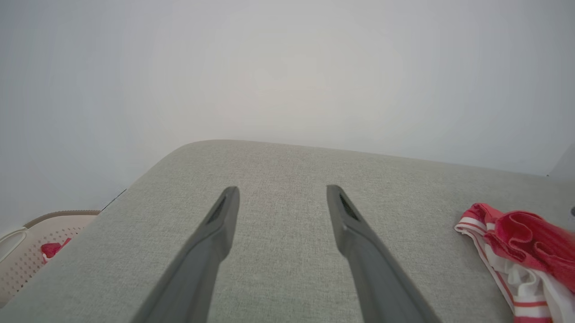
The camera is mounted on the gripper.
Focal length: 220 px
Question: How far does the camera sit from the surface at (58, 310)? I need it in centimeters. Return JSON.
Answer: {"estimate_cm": 18.2}

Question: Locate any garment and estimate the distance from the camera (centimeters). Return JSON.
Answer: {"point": [525, 238], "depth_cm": 19.5}

